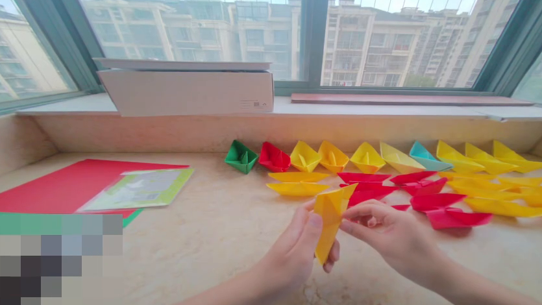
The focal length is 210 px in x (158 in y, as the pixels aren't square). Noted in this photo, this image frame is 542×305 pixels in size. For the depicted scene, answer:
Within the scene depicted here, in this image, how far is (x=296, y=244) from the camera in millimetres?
230

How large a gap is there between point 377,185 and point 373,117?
25.9 centimetres

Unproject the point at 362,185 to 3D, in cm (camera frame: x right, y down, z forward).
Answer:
(20.2, 9.5, 43.3)

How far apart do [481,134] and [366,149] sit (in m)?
0.383

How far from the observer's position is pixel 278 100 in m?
0.646

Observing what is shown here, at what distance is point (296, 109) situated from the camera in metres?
0.567

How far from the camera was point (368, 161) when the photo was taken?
517 mm

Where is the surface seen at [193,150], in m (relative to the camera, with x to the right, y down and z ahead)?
(-0.232, -0.009, 0.670)

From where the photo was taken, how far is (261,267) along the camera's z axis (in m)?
0.225

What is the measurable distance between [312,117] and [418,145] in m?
0.339

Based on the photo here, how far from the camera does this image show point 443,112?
0.524 meters

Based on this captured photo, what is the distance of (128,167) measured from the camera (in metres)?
0.583

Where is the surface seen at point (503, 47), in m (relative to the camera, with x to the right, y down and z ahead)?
(0.859, -0.517, 0.618)

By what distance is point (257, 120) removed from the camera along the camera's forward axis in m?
0.571

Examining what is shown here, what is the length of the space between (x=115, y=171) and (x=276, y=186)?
0.407 metres

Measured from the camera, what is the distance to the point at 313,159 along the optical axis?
1.780ft

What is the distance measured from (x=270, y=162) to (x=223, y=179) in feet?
0.414
